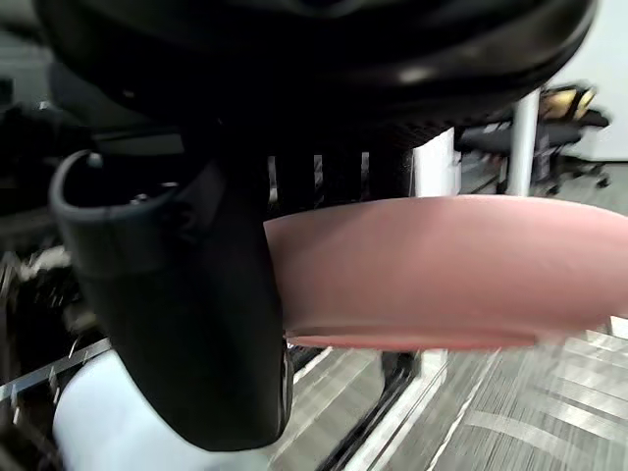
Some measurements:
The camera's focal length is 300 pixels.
Camera distance of the pink plate at pixel (443,270)? Use a full sentence.

Seen from the camera, the pink plate at pixel (443,270) lies at a depth of 0.075 metres.

Does point (596,454) or point (408,159) sit farther from the camera? Use a full sentence.

In terms of distance to the camera, between point (596,454) and point (408,159) the larger belongs to point (596,454).

Guess how far point (605,306) is from the lens. Use a full sentence.

Measured from the camera, point (605,306) is 0.070 metres away.

